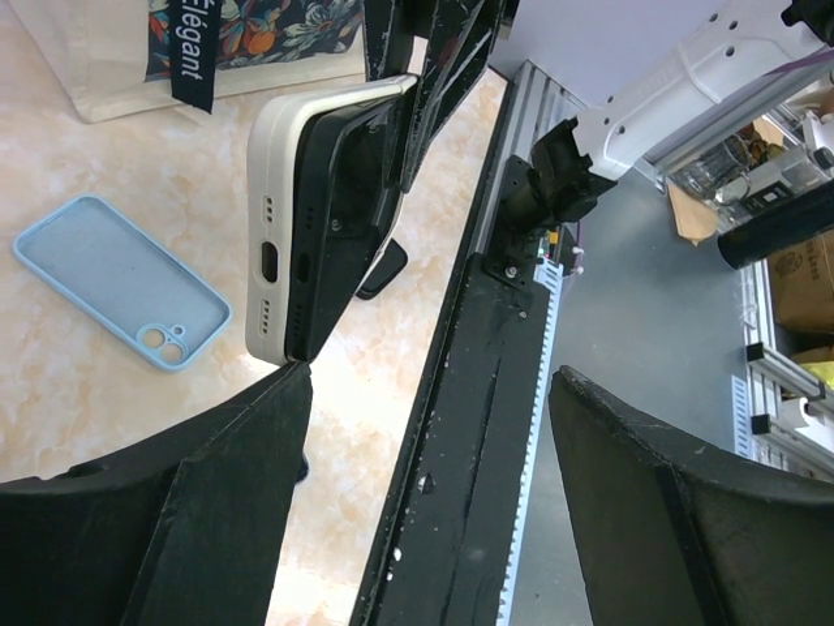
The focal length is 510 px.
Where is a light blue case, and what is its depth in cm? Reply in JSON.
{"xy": [85, 248], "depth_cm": 39.4}
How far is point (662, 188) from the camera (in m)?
0.86
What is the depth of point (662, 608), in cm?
7.7
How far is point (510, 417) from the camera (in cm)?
53.7
